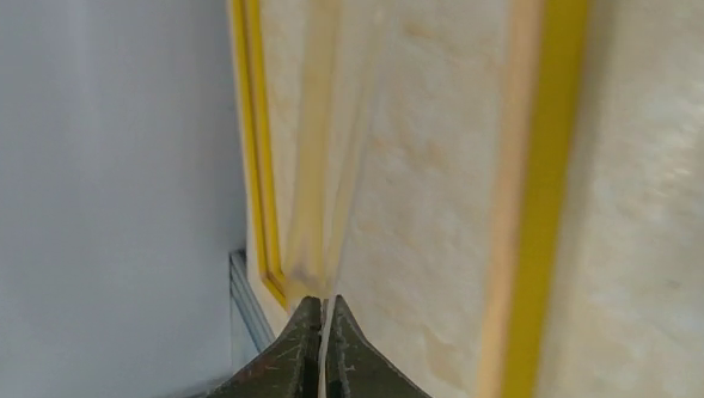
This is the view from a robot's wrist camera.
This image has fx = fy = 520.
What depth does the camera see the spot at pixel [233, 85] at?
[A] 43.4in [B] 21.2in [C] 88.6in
B
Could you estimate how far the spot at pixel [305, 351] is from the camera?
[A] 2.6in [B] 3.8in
B
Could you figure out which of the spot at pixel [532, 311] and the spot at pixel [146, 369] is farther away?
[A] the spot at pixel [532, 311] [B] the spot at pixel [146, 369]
B
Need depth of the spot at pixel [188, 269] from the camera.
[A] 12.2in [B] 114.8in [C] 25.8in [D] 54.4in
C
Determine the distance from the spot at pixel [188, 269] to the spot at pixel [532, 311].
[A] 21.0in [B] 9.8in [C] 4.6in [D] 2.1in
A
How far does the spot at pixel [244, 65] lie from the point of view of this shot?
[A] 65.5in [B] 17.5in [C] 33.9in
B
